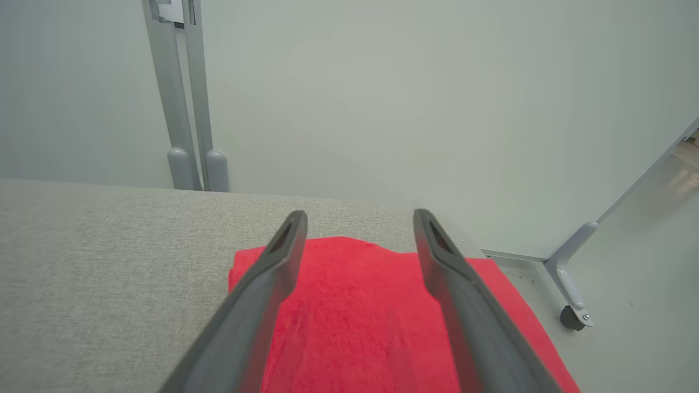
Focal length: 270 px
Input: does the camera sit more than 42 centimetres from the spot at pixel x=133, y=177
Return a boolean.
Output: true
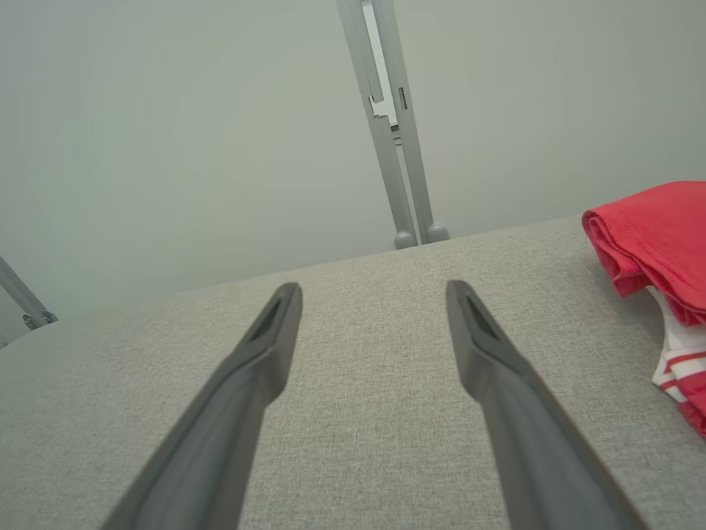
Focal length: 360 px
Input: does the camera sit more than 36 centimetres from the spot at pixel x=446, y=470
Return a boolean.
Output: false
